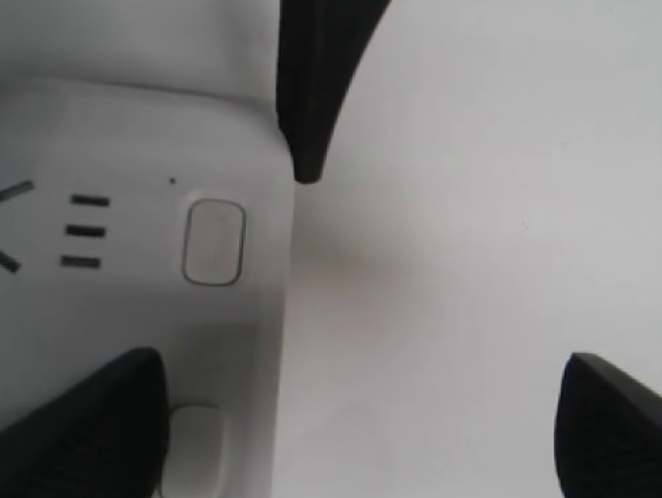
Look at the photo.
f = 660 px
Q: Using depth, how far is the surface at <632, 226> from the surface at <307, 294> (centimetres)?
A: From the surface at <632, 226> to the surface at <307, 294> it is 9.2 cm.
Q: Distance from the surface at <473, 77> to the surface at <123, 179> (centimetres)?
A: The distance separating the surface at <123, 179> and the surface at <473, 77> is roughly 9.9 cm.
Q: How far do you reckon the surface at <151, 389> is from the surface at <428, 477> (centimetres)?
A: The direct distance between the surface at <151, 389> and the surface at <428, 477> works out to 8.6 cm.
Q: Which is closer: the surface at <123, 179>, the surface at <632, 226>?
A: When the surface at <123, 179> and the surface at <632, 226> are compared by distance to the camera, the closer is the surface at <123, 179>.
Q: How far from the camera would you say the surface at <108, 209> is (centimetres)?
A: Seen from the camera, the surface at <108, 209> lies at a depth of 13.7 cm.
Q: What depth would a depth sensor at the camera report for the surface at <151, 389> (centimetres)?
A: The camera's distance to the surface at <151, 389> comes out to 10.0 cm.
